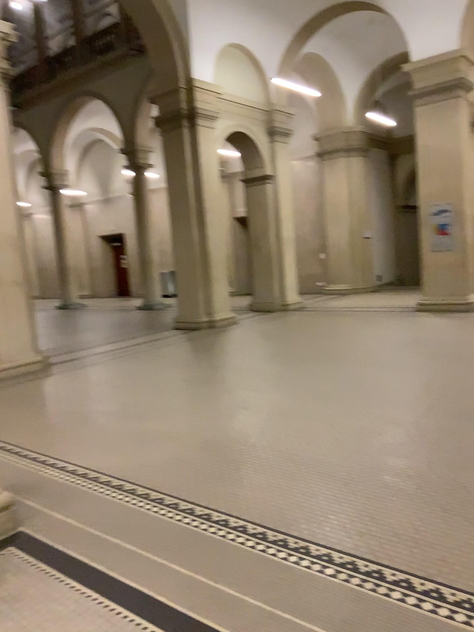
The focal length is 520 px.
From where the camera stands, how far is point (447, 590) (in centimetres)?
213

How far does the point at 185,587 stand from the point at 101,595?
36 centimetres

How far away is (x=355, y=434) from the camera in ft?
12.9

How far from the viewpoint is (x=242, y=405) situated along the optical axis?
4.89 m

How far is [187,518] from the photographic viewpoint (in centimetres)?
288

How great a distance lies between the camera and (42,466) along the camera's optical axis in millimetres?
3811

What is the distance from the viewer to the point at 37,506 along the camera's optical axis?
3.18m

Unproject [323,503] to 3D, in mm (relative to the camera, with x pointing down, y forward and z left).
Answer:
(1082, 2918, -486)

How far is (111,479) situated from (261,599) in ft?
5.29

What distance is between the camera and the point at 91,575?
2.42 metres

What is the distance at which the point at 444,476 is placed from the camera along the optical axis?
314cm

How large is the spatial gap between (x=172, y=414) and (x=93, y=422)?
2.30 ft

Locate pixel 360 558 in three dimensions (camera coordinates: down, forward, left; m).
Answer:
(1.13, 2.38, -0.57)

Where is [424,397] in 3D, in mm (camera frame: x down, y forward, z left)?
(781, 4637, -1667)

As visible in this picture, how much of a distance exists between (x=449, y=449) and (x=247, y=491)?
1425 millimetres

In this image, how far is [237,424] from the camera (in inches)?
173
